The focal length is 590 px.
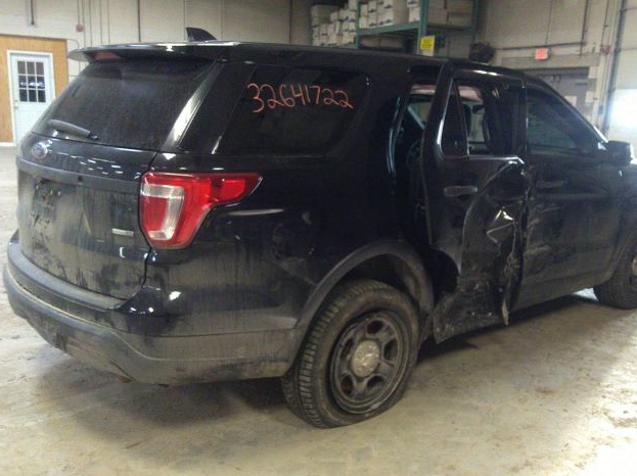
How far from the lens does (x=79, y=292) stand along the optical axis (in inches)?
92.5

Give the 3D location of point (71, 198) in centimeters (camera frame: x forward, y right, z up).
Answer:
(238, -97, 15)

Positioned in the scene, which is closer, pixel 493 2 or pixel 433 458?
pixel 433 458

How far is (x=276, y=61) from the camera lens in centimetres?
235

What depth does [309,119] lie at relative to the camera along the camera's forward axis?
241 cm

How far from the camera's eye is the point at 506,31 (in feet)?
40.1

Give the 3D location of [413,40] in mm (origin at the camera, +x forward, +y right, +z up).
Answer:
(14454, 2333, 4823)

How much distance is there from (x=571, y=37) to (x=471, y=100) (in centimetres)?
910

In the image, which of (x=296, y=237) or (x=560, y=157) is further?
(x=560, y=157)

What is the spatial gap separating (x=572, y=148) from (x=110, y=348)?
288 cm

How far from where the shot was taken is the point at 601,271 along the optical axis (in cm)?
388

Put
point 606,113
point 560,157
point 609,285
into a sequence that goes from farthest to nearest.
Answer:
1. point 606,113
2. point 609,285
3. point 560,157

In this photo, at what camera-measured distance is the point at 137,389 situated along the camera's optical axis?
300 cm

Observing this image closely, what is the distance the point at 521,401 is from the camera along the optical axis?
2.96 meters

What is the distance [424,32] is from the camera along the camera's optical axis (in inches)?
467

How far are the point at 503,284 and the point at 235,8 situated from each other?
47.2ft

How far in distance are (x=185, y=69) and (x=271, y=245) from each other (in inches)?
29.7

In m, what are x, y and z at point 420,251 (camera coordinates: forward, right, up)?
(2.81, 0.49, -0.07)

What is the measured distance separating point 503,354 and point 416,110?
1574mm

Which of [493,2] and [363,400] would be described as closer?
[363,400]

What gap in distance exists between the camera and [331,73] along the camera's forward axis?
2.50m

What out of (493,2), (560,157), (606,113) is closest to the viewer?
(560,157)

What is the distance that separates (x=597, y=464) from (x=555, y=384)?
737 mm
